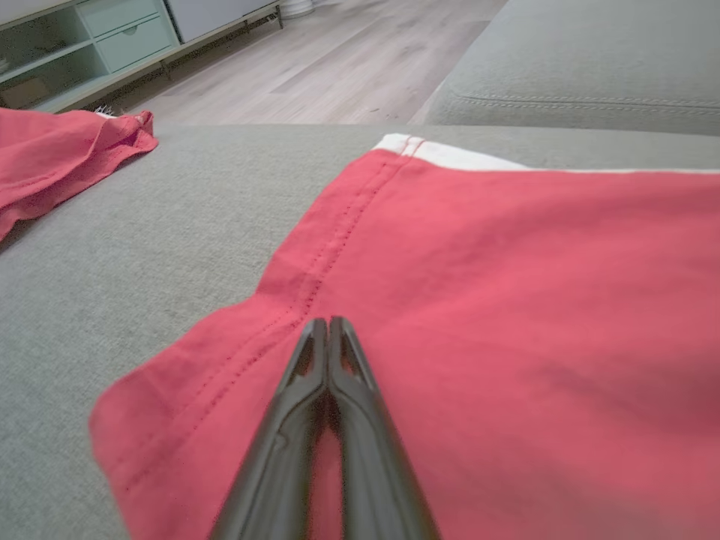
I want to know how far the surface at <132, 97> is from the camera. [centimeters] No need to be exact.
199 cm
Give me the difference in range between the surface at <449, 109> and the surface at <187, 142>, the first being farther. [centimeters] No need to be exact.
11 cm
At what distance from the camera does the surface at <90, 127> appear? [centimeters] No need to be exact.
30 cm
